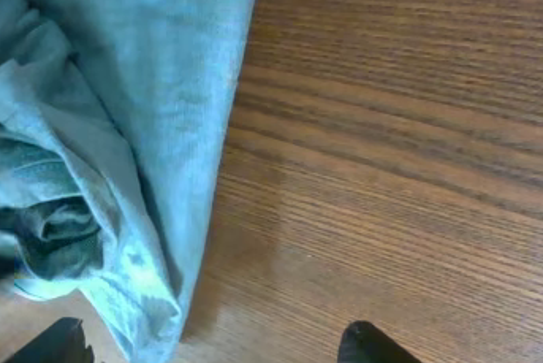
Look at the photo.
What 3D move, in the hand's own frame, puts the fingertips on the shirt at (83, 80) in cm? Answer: left: 5.9 / up: 0.6 / forward: 15.4
